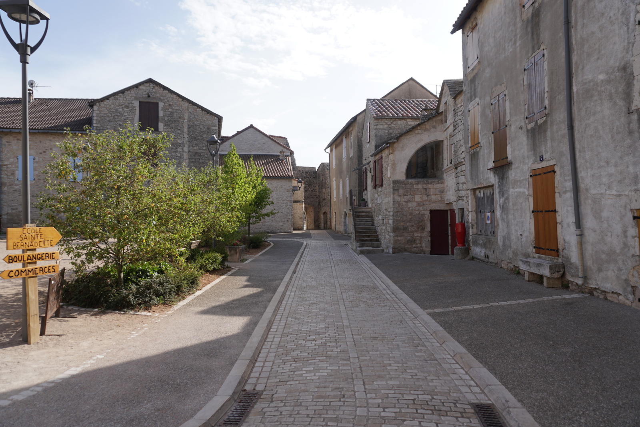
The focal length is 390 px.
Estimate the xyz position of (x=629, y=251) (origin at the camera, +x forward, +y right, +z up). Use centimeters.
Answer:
(610, 489, -61)

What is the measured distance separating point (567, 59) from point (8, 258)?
9752 mm

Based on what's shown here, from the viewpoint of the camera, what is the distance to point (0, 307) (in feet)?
23.0

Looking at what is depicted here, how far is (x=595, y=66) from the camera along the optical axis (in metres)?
6.65

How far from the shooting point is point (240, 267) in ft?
42.8

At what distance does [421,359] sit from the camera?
479 centimetres

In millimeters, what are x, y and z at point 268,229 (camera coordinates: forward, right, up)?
(30625, -4101, -1298)

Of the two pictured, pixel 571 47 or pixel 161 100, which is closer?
pixel 571 47

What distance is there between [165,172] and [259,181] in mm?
10529

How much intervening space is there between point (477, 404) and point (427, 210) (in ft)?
41.2

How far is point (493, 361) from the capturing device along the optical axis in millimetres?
4531

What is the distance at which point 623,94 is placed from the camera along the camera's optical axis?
20.0ft

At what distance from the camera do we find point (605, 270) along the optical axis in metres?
6.61

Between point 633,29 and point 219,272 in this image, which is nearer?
point 633,29

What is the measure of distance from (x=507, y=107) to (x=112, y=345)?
999cm

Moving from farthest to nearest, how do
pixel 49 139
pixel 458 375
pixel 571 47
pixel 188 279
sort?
pixel 49 139
pixel 188 279
pixel 571 47
pixel 458 375

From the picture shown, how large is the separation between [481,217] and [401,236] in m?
4.10

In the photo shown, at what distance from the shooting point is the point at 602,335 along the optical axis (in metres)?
5.02

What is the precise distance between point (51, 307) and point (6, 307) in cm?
168

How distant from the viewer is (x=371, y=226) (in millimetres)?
18750

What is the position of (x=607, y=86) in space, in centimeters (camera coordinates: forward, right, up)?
(641, 477, 211)

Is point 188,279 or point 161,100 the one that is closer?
point 188,279

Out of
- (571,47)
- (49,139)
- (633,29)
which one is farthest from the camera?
(49,139)
